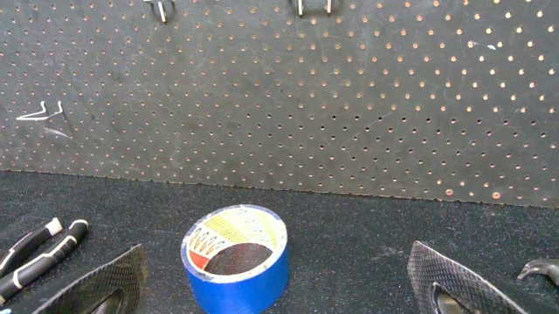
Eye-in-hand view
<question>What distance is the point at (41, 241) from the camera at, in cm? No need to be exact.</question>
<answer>Its depth is about 32 cm.</answer>
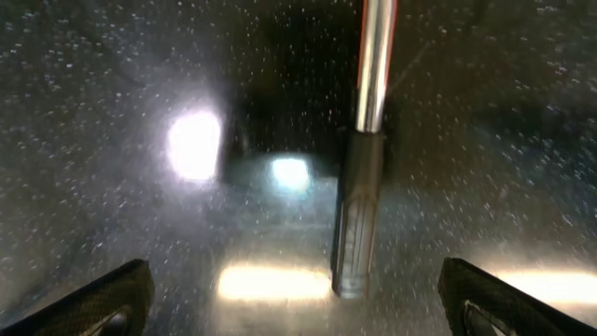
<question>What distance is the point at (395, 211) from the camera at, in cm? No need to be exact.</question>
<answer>Its depth is about 13 cm.</answer>
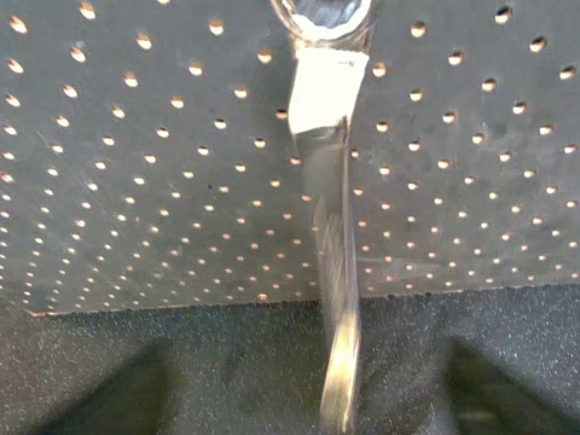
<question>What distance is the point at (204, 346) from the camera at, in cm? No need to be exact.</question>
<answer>Its depth is about 29 cm.</answer>
